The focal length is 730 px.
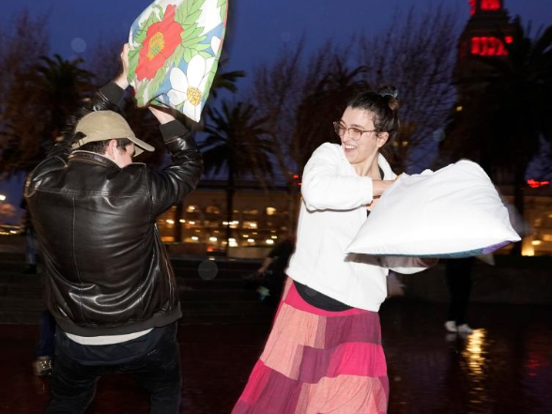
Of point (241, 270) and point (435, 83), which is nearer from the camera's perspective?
point (241, 270)

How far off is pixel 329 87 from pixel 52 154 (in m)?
23.9

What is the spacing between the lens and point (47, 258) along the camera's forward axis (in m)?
3.15

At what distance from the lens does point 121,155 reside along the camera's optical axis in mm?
3173

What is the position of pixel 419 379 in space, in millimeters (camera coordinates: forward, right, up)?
(7767, 1528, -1845)

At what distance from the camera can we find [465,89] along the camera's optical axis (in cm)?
2792

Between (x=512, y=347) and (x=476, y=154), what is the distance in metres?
17.6

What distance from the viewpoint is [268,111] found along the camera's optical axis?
90.4 ft

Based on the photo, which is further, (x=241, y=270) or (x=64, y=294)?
(x=241, y=270)

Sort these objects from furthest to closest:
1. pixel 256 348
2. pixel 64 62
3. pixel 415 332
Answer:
pixel 64 62
pixel 415 332
pixel 256 348

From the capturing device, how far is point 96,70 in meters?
30.8

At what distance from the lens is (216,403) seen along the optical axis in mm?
6348

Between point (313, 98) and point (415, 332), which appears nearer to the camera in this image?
point (415, 332)

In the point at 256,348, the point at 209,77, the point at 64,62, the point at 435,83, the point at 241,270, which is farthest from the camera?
the point at 64,62

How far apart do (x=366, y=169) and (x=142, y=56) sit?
3.59ft

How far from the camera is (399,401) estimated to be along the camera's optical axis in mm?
6598

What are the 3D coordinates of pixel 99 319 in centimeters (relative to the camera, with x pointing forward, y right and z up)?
(304, -72, -46)

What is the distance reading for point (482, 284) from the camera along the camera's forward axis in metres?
20.9

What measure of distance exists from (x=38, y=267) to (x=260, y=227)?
66063 mm

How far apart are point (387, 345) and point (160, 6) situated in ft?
27.8

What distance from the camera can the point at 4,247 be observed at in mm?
20143

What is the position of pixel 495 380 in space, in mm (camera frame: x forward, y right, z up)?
(7806, 2363, -1873)

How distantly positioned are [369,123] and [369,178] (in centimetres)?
41
